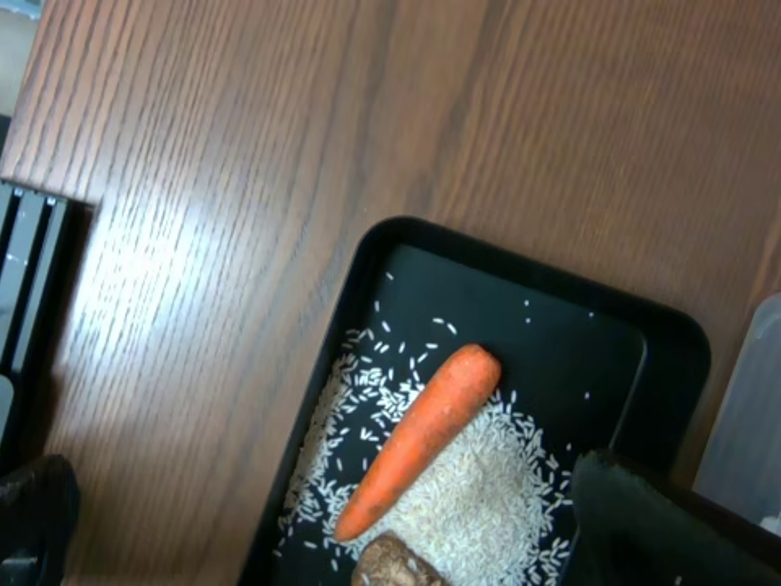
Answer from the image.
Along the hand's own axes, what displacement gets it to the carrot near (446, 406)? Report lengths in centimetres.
Right: 6.4 centimetres / down: 10.5 centimetres / forward: 15.6 centimetres

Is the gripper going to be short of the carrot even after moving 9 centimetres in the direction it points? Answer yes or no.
Yes

